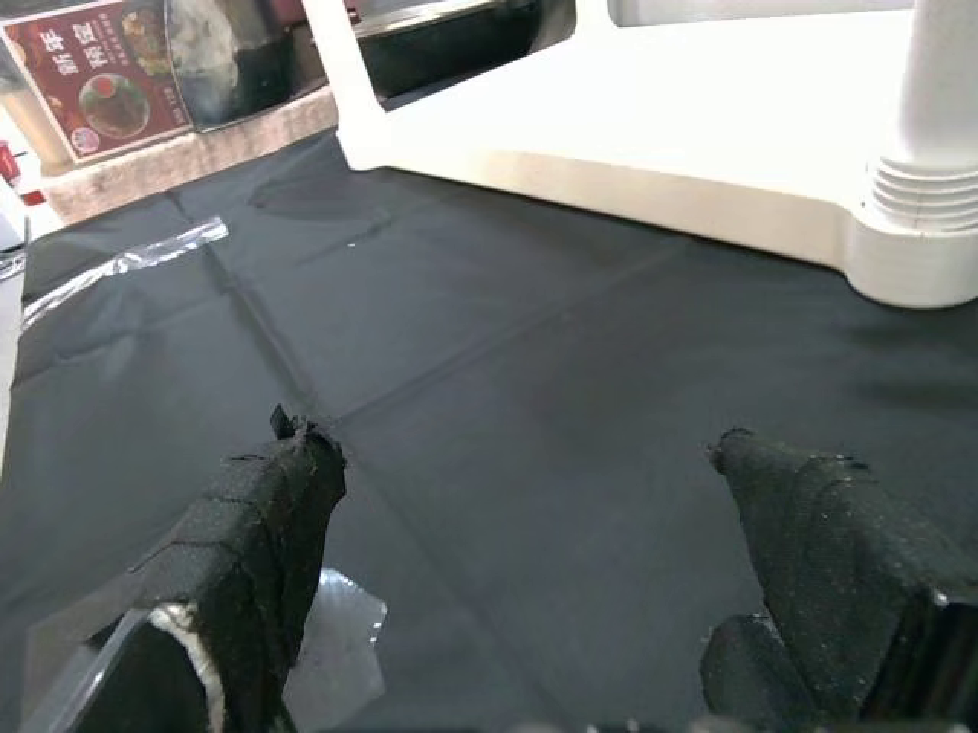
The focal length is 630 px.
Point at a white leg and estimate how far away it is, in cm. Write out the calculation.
Pixel: (361, 115)
Edges: (330, 86), (369, 76)
Size in pixels = √((369 − 330)² + (86 − 76)²) = 40 px
True size ≈ 3.5 cm
Depth = focal length × true size / size in pixels = 630 × 3.5 / 40 = 55.1 cm
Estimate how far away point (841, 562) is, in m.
0.073
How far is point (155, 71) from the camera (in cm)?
92.6
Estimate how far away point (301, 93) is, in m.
1.035
